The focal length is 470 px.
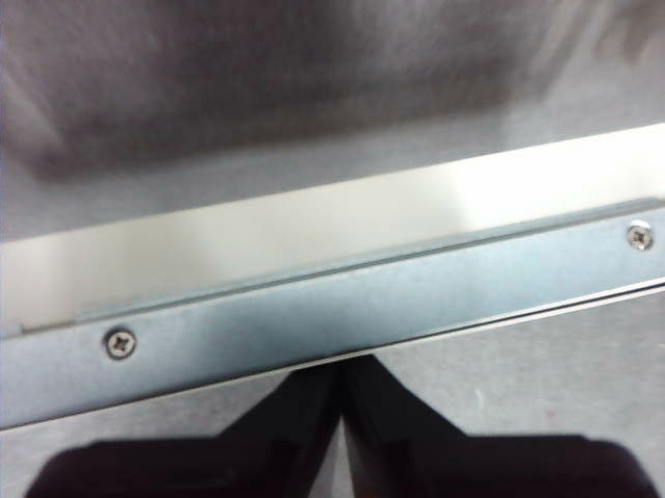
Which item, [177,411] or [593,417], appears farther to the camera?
[593,417]

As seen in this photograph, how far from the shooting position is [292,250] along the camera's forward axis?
0.425 feet

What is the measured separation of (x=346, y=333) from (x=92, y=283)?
67 mm

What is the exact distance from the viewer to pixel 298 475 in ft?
0.24

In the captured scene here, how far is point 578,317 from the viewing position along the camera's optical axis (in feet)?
0.68

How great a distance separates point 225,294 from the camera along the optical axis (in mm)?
114

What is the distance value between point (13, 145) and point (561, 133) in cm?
20.2

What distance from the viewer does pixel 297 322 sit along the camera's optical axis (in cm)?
11.0

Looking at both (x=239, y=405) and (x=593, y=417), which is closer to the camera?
(x=239, y=405)

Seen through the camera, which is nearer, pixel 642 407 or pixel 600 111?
pixel 600 111

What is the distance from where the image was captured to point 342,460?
0.626 ft

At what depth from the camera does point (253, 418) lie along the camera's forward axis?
0.09 meters

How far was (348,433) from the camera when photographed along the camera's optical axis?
0.12 m

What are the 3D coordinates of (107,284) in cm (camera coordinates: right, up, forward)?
(-5.7, -0.9, 12.2)

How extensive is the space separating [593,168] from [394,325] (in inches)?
3.19

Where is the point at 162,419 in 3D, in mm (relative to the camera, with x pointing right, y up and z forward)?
(-66, -66, 185)

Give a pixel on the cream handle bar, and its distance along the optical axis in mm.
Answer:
(311, 224), 133 mm

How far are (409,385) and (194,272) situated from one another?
11.8cm
